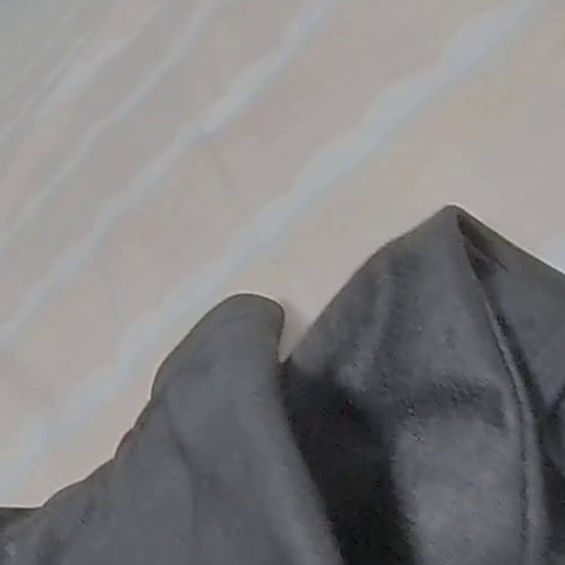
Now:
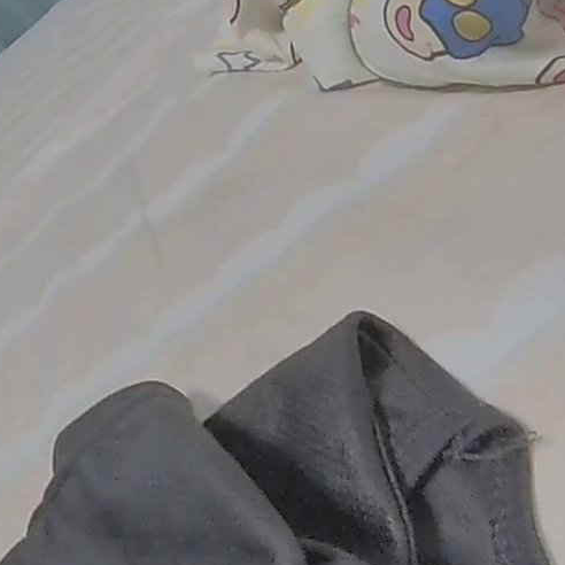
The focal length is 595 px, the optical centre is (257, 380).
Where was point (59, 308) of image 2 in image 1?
[116, 234]
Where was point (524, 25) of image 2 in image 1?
out of view
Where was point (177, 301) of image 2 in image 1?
[253, 214]
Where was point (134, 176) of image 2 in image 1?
[179, 88]
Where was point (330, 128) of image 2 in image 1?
[398, 17]
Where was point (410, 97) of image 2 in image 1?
out of view
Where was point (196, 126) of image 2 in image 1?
[241, 29]
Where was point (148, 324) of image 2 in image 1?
[223, 241]
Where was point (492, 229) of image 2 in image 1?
out of view
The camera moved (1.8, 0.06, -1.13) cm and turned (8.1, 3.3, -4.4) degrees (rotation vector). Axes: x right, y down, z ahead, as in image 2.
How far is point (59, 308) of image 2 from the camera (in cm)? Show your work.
Same point in image 1: (116, 234)
Lens distortion: too large to triangulate
Depth by eye ≈ 24.6 cm
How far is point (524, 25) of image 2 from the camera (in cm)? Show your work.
Same point in image 1: out of view, so can't triangulate
Depth by eye ≈ 15.2 cm
